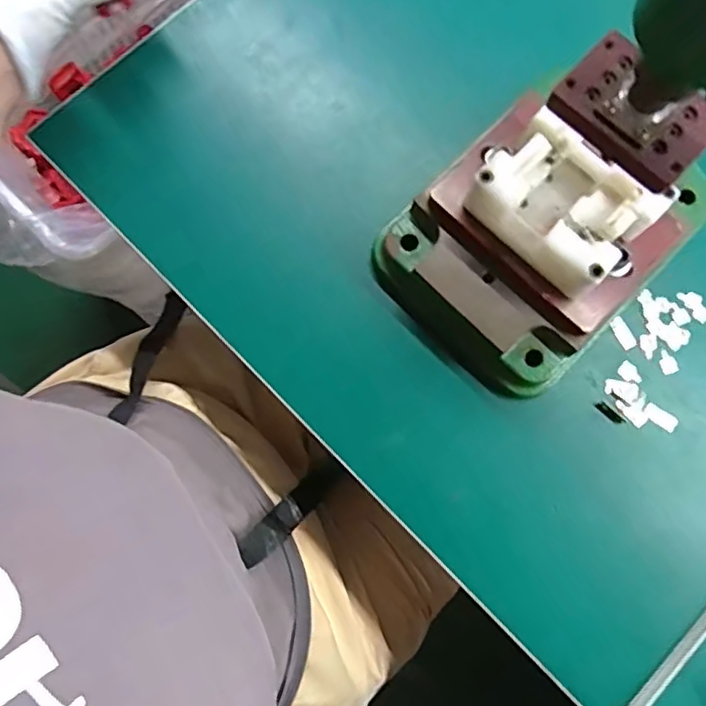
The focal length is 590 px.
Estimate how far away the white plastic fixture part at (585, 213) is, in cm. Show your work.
Edge pixels: (480, 167), (624, 272)
True size ≈ 11.4 cm
Size in the image = √((624 - 480)² + (272 - 167)²) = 178 px
Distance from the camera = focal length · true size / size in the image = 590 · 11.4 / 178 = 37.8 cm
